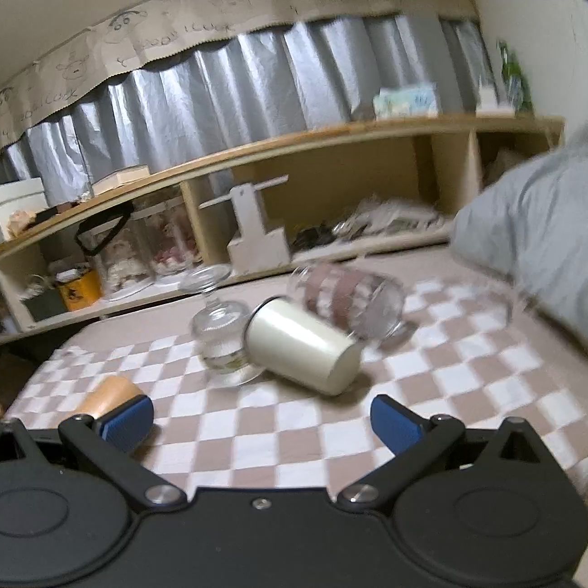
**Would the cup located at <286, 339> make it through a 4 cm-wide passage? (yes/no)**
No.

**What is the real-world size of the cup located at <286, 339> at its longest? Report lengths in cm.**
Physically, the cup located at <286, 339> is about 12.3 cm in length.

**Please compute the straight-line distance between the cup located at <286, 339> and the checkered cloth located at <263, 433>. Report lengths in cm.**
The direct distance between the cup located at <286, 339> and the checkered cloth located at <263, 433> works out to 9.4 cm.

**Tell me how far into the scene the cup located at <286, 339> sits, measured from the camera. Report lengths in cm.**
From the lens, the cup located at <286, 339> is about 33.0 cm away.

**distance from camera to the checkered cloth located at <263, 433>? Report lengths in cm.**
From the lens, the checkered cloth located at <263, 433> is about 30.4 cm away.

